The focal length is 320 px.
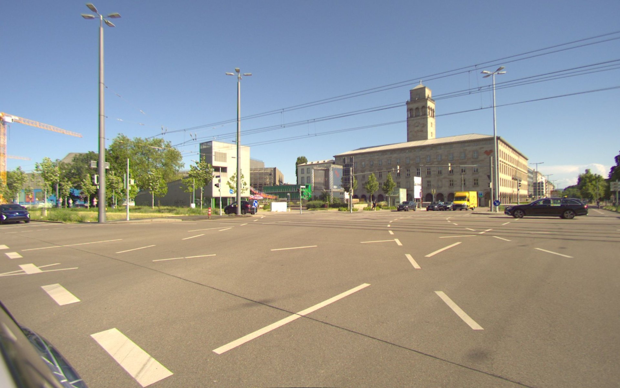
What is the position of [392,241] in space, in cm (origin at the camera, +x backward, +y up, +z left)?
(-1009, -148, -273)

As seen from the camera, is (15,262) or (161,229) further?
(161,229)

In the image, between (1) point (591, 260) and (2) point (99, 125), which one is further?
(2) point (99, 125)

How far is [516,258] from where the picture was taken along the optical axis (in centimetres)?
706

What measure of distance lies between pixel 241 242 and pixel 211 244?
95 cm

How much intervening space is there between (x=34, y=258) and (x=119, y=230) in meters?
8.31

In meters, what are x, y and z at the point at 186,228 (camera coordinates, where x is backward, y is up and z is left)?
(-16.32, -1.76, 5.99)

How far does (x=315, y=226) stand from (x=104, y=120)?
1749 centimetres

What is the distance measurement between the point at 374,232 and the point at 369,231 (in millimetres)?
373

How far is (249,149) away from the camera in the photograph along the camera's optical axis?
71.0 meters

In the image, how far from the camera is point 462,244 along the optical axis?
9.31 metres

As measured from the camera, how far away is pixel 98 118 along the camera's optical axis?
74.3 ft

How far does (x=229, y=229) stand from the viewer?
15.7 metres

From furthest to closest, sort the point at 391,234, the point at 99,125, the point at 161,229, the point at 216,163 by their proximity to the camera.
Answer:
the point at 216,163
the point at 99,125
the point at 161,229
the point at 391,234

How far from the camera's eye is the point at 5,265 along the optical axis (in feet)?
24.5

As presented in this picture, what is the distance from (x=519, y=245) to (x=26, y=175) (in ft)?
164

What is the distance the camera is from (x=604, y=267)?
6.17 m

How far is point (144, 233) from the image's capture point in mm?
14372

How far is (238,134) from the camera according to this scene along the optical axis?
33.2m

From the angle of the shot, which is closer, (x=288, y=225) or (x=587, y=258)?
(x=587, y=258)

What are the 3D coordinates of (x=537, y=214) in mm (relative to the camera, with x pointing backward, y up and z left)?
(-23119, -1482, -16703)

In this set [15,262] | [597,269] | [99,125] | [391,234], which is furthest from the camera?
[99,125]

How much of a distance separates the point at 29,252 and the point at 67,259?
275cm
